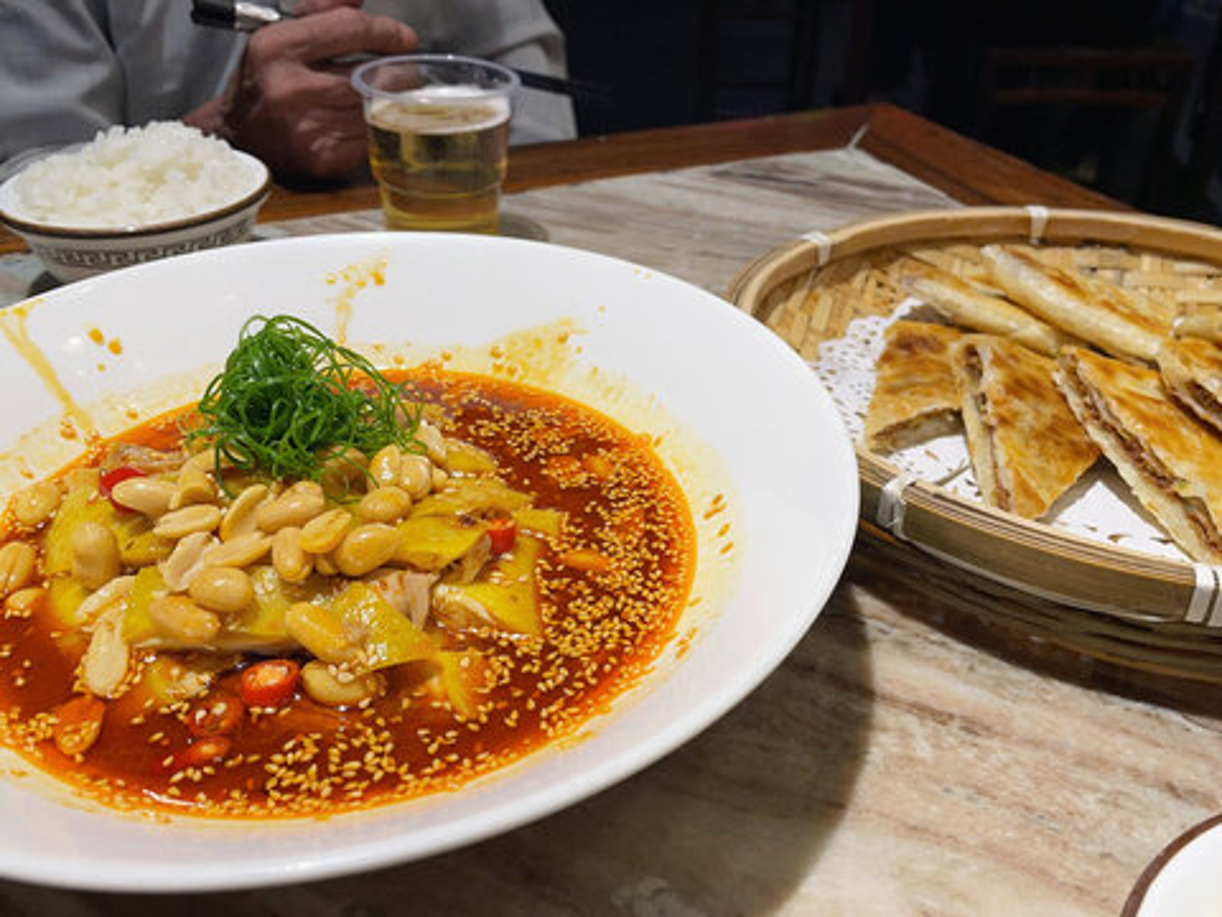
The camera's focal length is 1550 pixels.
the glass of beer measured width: 8.1 cm
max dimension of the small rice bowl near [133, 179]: 10.9 cm
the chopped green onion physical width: 7.1 cm
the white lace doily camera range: 59.8 cm
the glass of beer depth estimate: 69.1 cm
